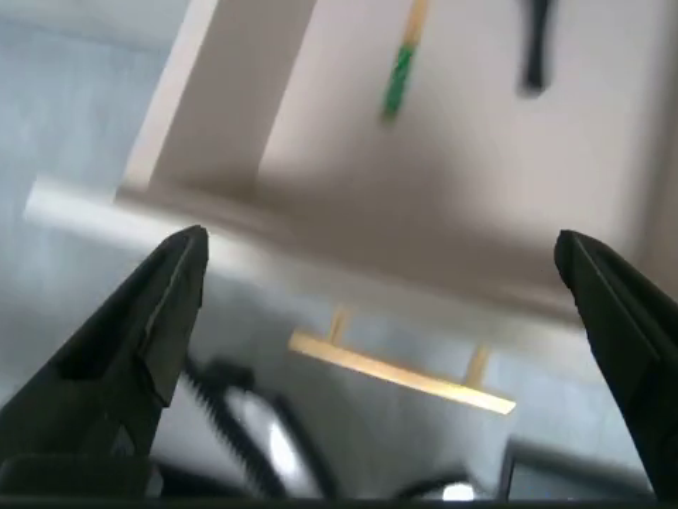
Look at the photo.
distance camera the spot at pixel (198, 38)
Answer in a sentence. Along the camera's viewing axis, the spot at pixel (198, 38) is 28.4 centimetres out.
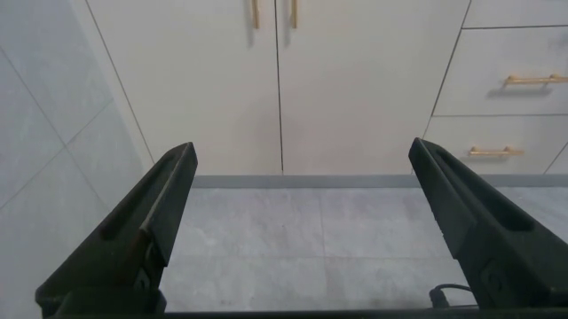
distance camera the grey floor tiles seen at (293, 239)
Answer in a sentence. Along the camera's viewing axis, the grey floor tiles seen at (293, 239) is 90.0 centimetres out.
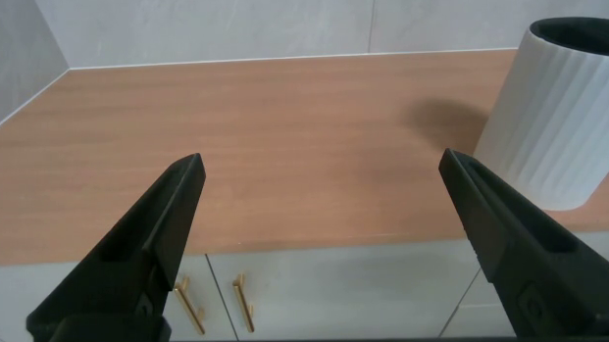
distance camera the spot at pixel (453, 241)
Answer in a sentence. Along the camera's viewing axis, the spot at pixel (453, 241) is 41.0 centimetres out.
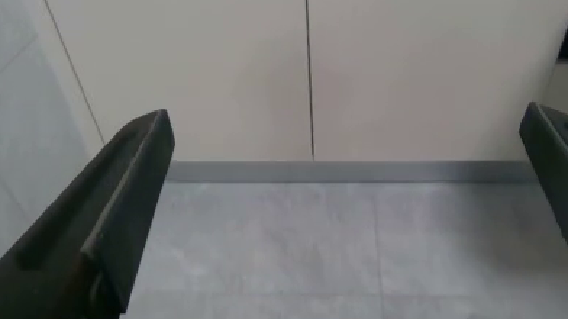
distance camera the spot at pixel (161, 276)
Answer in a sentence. Along the camera's viewing axis, the spot at pixel (161, 276) is 91.0 centimetres out.
